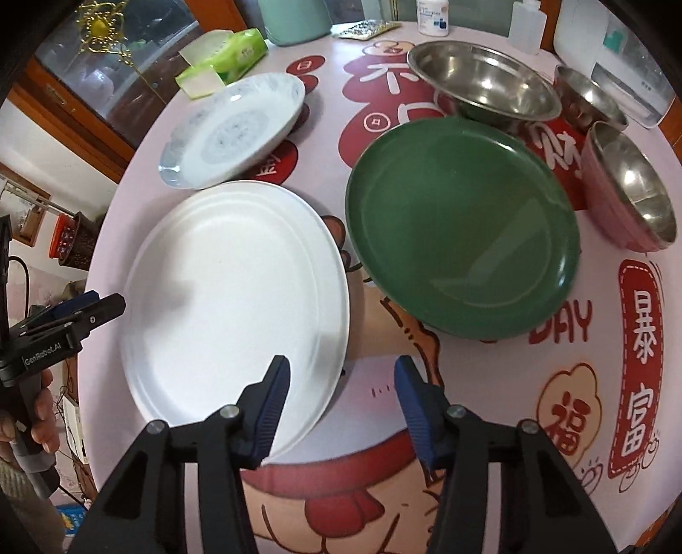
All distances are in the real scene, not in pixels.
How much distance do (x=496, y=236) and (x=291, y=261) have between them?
0.477ft

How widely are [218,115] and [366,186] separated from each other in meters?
0.232

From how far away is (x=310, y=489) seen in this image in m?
0.144

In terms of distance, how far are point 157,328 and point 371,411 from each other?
7.76 inches

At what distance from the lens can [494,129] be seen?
0.509 ft

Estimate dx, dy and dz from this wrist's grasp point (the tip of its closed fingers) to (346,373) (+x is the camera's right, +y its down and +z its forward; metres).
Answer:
(0.002, 0.014, 0.030)

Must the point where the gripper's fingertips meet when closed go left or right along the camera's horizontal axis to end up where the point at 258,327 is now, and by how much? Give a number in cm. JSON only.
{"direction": "left", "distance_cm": 5.9}

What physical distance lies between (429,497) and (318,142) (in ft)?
0.970

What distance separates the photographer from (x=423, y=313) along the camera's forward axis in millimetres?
143

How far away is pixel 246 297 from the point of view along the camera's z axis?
0.180 m

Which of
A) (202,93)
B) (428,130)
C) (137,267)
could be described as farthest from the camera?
(202,93)

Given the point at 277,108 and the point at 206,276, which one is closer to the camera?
the point at 206,276

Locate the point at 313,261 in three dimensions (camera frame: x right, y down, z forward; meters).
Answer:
(-0.018, -0.020, 0.163)

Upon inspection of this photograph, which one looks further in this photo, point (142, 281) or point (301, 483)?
point (142, 281)

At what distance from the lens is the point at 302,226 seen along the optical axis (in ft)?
0.555

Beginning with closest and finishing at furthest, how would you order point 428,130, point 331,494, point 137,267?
point 331,494 → point 428,130 → point 137,267

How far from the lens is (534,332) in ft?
0.462

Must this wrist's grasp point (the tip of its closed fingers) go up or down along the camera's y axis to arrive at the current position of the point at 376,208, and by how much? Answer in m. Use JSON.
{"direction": "up", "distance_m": 0.094}

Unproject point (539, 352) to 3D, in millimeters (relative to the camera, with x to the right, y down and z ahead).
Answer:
(134, 40, 137)

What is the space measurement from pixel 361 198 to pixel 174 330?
0.609ft

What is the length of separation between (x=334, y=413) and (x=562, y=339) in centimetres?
16.9

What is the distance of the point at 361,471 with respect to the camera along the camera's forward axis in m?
0.142

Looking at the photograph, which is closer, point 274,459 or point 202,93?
point 274,459

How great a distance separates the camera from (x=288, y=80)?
8.10 inches

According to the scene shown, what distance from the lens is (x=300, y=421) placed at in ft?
0.459

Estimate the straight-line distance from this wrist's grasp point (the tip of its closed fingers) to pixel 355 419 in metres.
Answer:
0.049

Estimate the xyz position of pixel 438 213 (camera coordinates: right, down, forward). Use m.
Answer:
(0.067, -0.056, 0.168)
